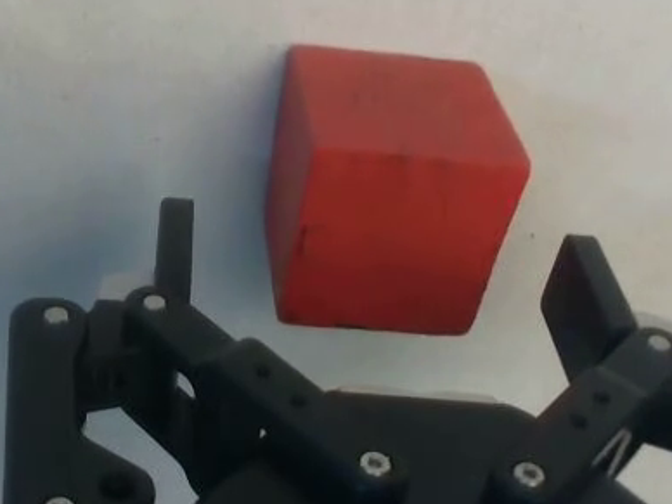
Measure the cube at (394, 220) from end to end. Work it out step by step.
Actual size ≈ 6.7 cm
Endpoints: (384, 330), (411, 55)
Size in the image = √((411 − 384)² + (330 − 55)²) = 276 px
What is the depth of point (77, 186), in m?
0.280
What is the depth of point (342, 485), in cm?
13.5
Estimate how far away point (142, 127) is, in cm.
27.0
